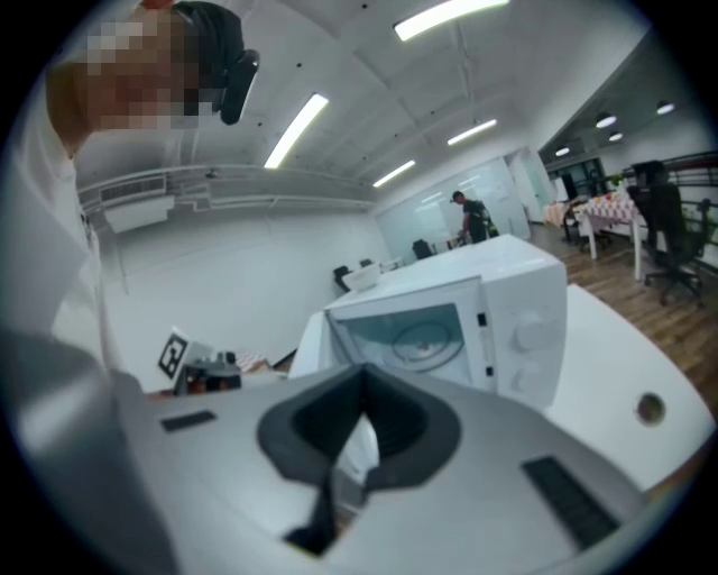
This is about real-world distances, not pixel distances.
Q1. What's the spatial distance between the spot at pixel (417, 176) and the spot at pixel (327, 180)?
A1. 277cm

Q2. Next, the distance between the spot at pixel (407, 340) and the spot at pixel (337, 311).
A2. 26cm

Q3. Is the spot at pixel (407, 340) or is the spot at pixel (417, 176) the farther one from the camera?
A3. The spot at pixel (417, 176)

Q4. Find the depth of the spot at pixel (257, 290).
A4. 270cm

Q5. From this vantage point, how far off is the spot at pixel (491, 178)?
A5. 351cm

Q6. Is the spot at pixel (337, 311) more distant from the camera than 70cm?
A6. No

